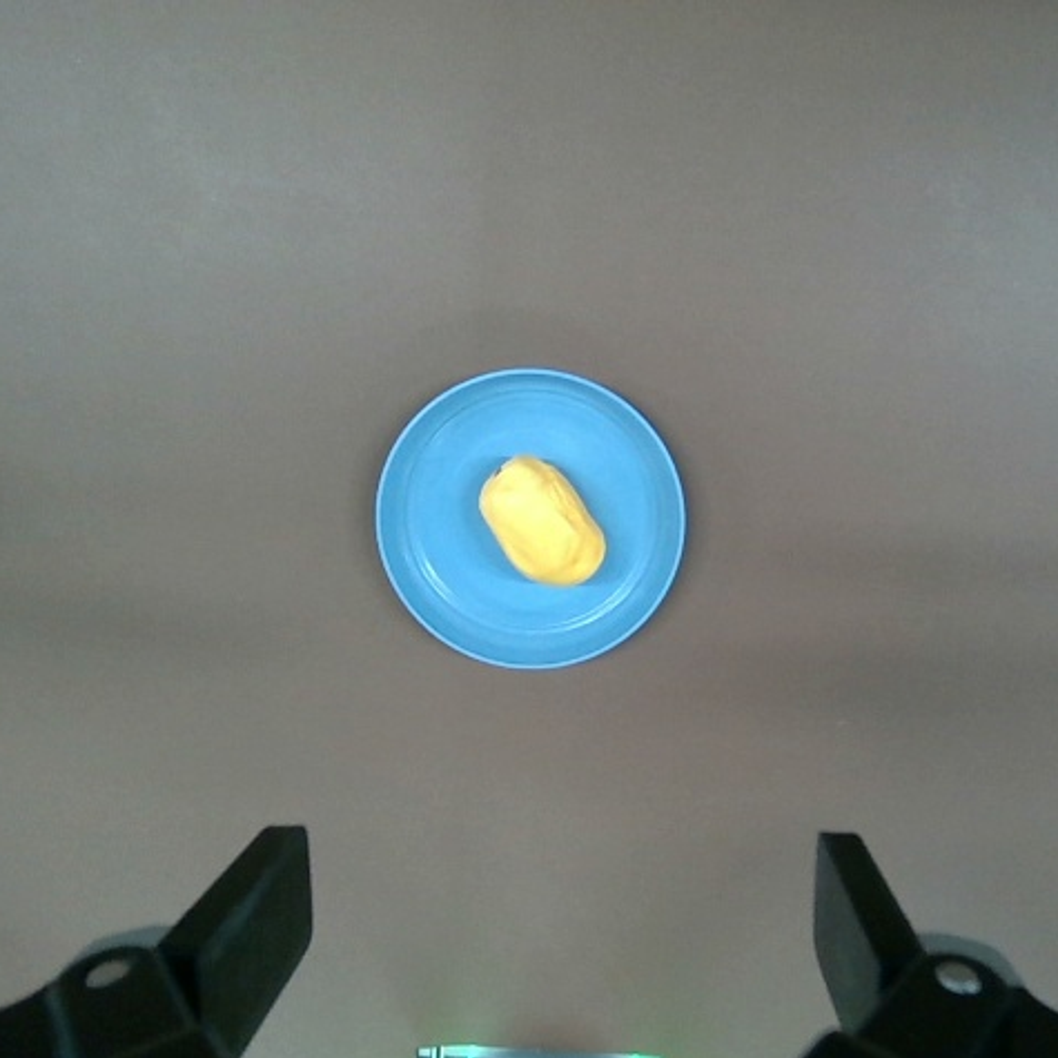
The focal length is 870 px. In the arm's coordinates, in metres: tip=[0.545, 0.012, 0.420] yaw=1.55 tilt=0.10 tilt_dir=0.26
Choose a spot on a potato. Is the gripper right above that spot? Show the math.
Potato: pixel (542, 520)
Going straight down, the gripper lands at: (586, 496)
Offset right in the image ≈ -0.027 m
Offset up in the image ≈ -0.007 m
Image right, in the arm's axes = (cos(yaw), sin(yaw)) = (cos(1.55), sin(1.55)) = (0.021, 1.000)
Image up, in the arm's axes = (-sin(yaw), cos(yaw)) = (-1.000, 0.021)
Move = offset right · image right + offset up · image up = -0.027 · (0.021, 1.000) + (-0.007) · (-1.000, 0.021) = (0.006, -0.027) m
Target = tip + move = (0.545, 0.012) + (0.006, -0.027) = (0.551, -0.015) m
Distance to move = √(0.006² + (-0.027)²) = 0.028 m
Lined up (within 0.02 m)? 0.028 ≥ 0.02, so no
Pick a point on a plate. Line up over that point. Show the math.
Plate: pixel (417, 560)
Going straight down, the gripper lands at: (586, 496)
Offset right in the image ≈ -0.113 m
Offset up in the image ≈ -0.040 m
Image right, in the arm's axes = (cos(yaw), sin(yaw)) = (cos(1.55), sin(1.55)) = (0.021, 1.000)
Image up, in the arm's axes = (-sin(yaw), cos(yaw)) = (-1.000, 0.021)
Move = offset right · image right + offset up · image up = -0.113 · (0.021, 1.000) + (-0.040) · (-1.000, 0.021) = (0.038, -0.114) m
Target = tip + move = (0.545, 0.012) + (0.038, -0.114) = (0.583, -0.102) m
Distance to move = √(0.038² + (-0.114)²) = 0.120 m
Lined up already (within 0.02 m)? 0.120 ≥ 0.02, so no
